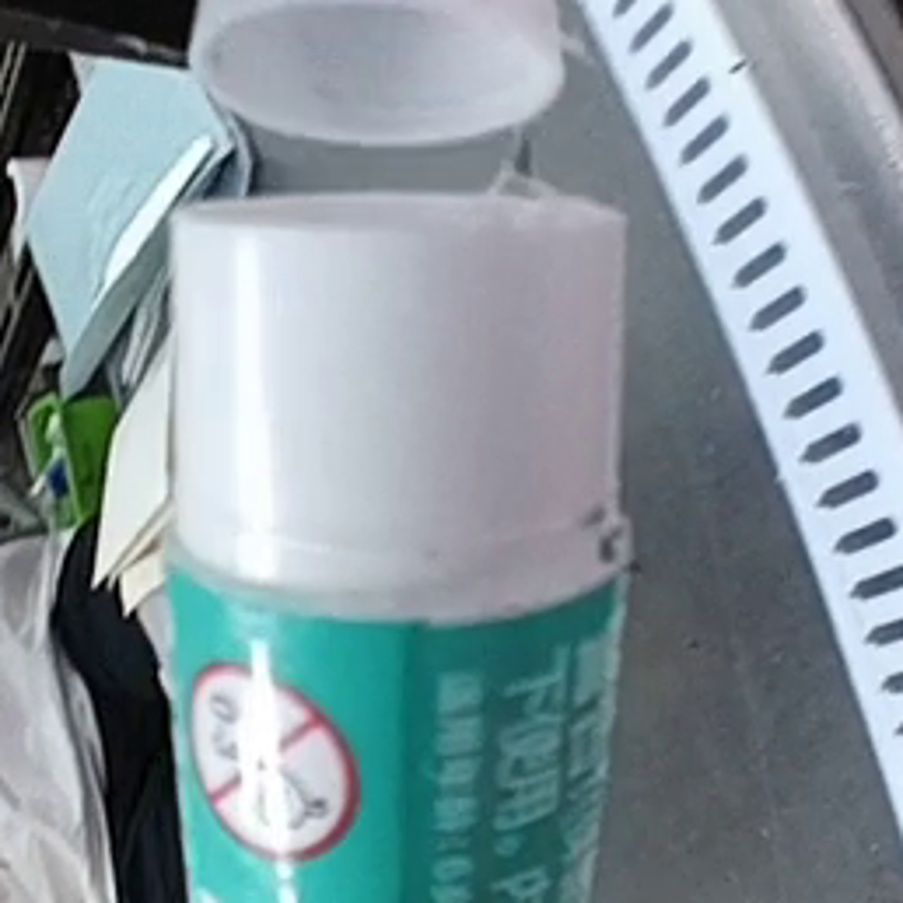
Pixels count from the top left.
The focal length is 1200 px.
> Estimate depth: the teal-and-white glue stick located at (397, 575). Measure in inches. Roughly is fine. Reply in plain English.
Seen from the camera, the teal-and-white glue stick located at (397, 575) lies at a depth of 2 in.
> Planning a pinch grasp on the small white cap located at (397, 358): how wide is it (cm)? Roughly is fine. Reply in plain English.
In reality, the small white cap located at (397, 358) is 2 cm wide.
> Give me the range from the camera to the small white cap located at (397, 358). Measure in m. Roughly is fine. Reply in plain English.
The small white cap located at (397, 358) is at a depth of 0.05 m.
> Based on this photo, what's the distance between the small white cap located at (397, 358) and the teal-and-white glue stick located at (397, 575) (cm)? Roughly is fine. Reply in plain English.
The Euclidean distance from the small white cap located at (397, 358) to the teal-and-white glue stick located at (397, 575) measures 1 cm.
